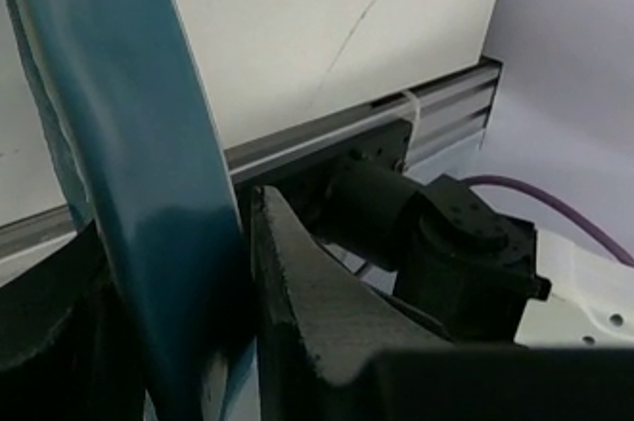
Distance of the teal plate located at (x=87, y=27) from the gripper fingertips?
5.2 cm
